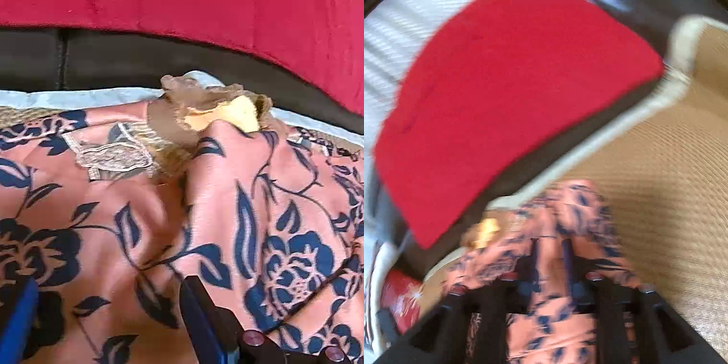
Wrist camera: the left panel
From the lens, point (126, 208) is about 162 millimetres away.
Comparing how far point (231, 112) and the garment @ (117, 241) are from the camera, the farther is point (231, 112).
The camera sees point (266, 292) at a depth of 155 millimetres.
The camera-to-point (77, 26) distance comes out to 257 millimetres.
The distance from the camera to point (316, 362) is 75 millimetres.
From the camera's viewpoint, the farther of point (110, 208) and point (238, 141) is point (238, 141).
